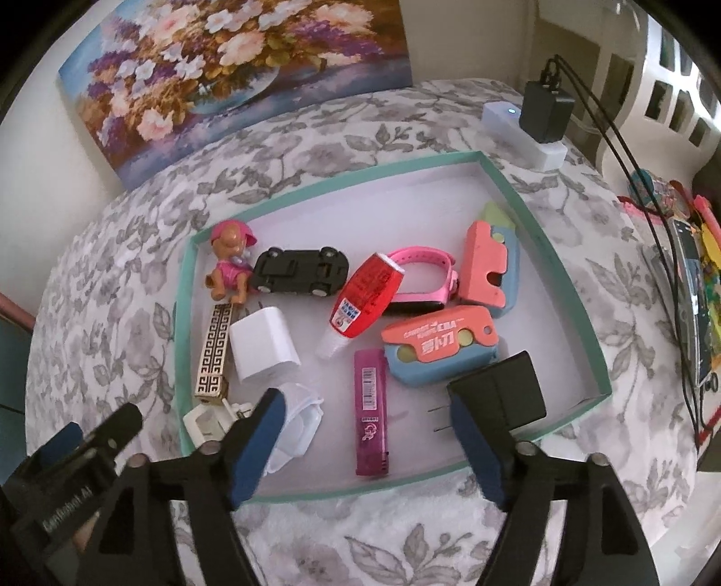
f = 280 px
Q: How wide is the magenta case at (371, 432), for grasping purposes in meters? Number only.
A: 0.018
Q: Which one is less deep in the scene, the black plug adapter at (541, 127) or the magenta case at (371, 432)?
A: magenta case
